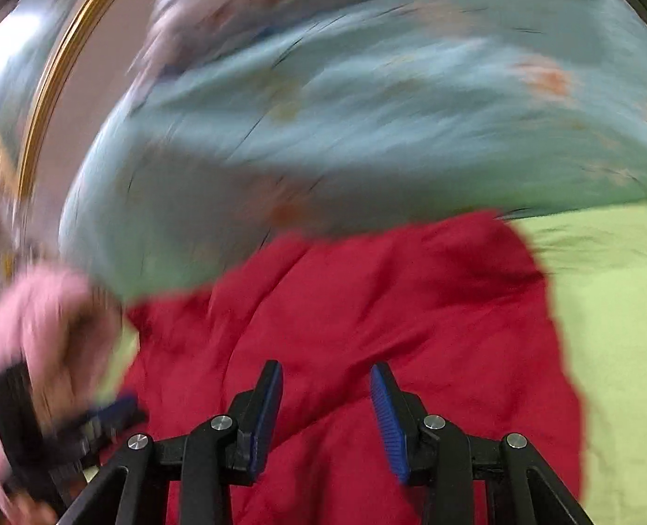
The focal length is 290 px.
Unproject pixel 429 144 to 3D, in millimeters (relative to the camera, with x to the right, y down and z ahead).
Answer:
(94, -108, 232)

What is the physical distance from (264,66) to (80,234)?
0.521m

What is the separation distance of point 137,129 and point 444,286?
1.266 ft

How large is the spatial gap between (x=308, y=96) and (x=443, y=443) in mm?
277

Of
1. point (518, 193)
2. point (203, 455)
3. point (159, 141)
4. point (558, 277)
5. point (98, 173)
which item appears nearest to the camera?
point (203, 455)

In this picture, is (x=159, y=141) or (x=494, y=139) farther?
(x=159, y=141)

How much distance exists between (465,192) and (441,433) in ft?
0.810

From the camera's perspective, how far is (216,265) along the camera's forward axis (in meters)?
0.414

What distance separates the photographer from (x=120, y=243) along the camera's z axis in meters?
0.426

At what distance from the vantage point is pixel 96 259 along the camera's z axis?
1.591ft

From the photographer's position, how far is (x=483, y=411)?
0.434ft

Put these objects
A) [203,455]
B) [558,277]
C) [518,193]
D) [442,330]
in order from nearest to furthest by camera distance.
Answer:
[203,455]
[442,330]
[558,277]
[518,193]

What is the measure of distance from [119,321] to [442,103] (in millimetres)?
787

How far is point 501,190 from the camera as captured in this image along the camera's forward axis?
0.239m

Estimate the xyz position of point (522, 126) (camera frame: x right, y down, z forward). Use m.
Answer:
(0.182, -0.132, 0.197)

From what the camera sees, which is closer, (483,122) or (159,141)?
(483,122)

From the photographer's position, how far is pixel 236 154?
0.911 ft

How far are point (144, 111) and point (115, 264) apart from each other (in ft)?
1.131

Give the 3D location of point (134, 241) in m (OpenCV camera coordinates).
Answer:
(-0.320, -0.043, 0.416)

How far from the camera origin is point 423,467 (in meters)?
0.055

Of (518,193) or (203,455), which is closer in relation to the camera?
(203,455)

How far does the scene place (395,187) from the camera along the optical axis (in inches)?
10.50

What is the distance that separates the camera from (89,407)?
0.188 m
